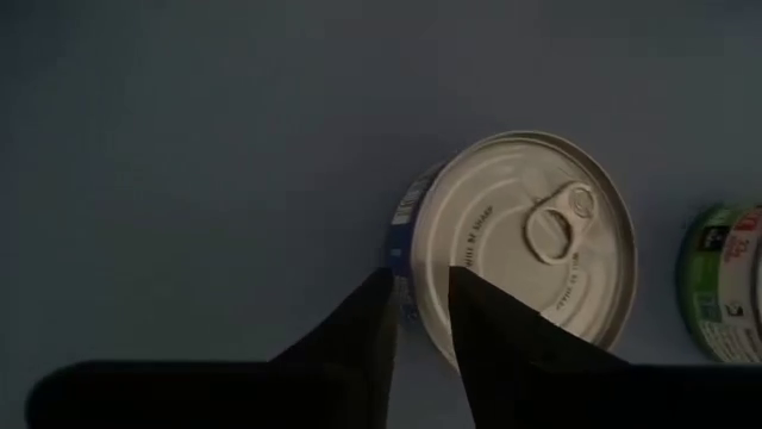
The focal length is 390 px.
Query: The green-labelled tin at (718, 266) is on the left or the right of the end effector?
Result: right
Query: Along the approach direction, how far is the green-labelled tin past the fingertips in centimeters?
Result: 5.5
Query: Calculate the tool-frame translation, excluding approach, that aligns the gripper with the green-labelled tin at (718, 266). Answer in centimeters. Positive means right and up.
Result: (13.6, -2.4)
